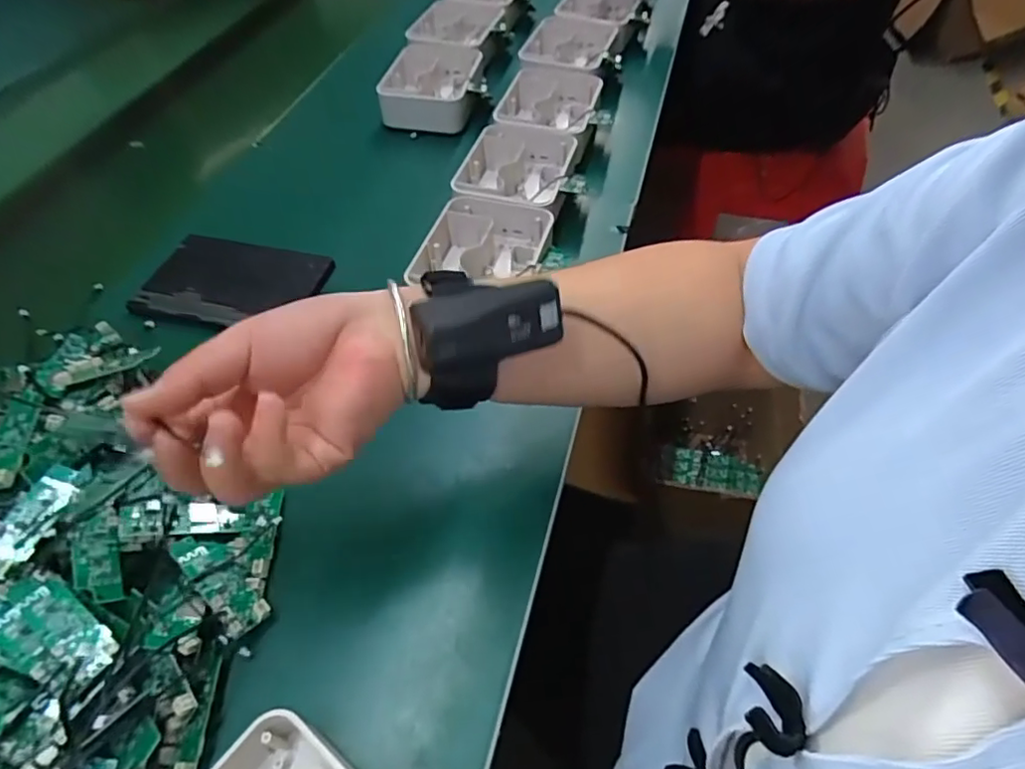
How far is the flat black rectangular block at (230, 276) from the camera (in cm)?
52.3
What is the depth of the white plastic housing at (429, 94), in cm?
69.9
